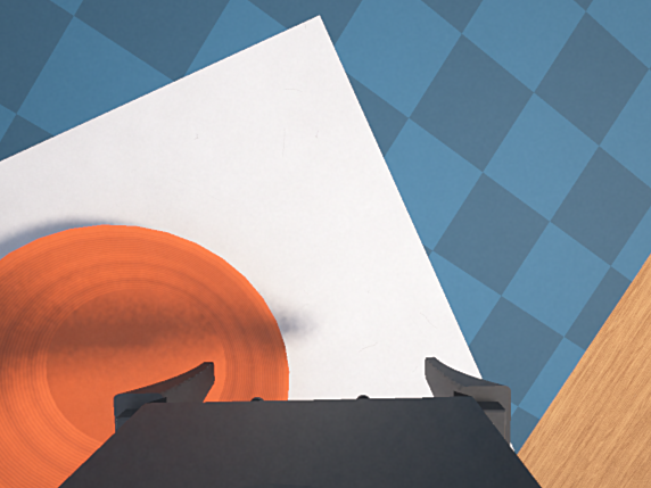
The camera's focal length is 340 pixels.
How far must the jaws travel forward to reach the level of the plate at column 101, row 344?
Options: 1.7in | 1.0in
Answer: 1.0in
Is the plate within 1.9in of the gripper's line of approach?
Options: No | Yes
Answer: No
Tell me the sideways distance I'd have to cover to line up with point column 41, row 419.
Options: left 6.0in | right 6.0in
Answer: left 6.0in
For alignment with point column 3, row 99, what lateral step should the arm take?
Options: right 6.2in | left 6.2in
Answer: left 6.2in
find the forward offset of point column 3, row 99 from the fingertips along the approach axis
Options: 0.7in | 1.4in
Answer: 0.7in
